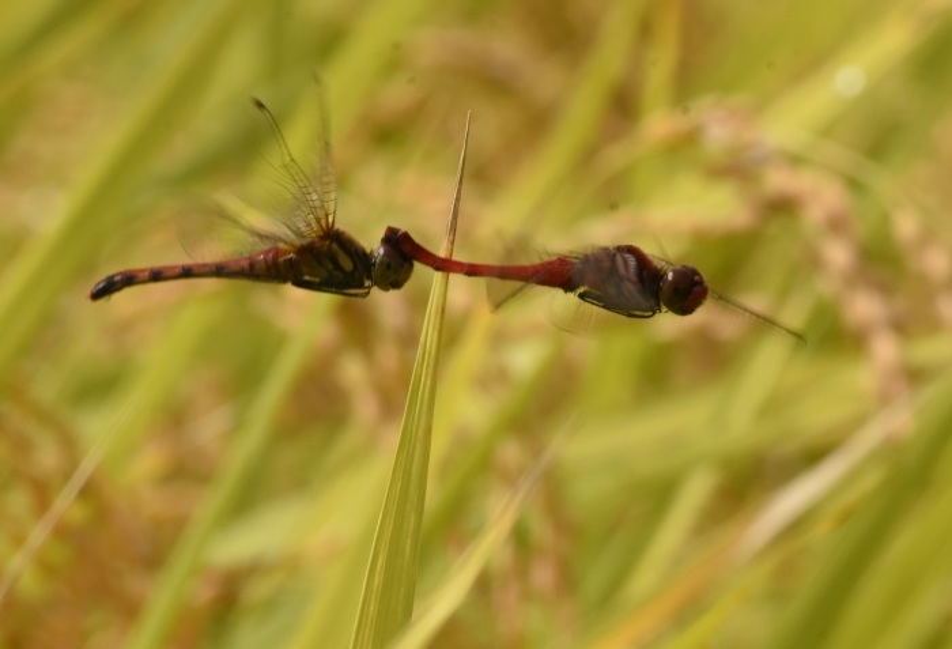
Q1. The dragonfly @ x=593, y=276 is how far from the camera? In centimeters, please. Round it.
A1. Looks like 20 centimeters.

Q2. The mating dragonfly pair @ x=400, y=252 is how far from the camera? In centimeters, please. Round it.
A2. Looks like 20 centimeters.

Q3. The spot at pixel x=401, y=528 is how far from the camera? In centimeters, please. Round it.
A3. Looks like 19 centimeters.

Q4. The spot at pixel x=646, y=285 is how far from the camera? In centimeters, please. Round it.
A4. Looks like 20 centimeters.

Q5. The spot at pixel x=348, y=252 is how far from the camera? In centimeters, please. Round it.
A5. Looks like 21 centimeters.

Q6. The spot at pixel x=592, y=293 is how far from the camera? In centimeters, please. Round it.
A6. Looks like 20 centimeters.

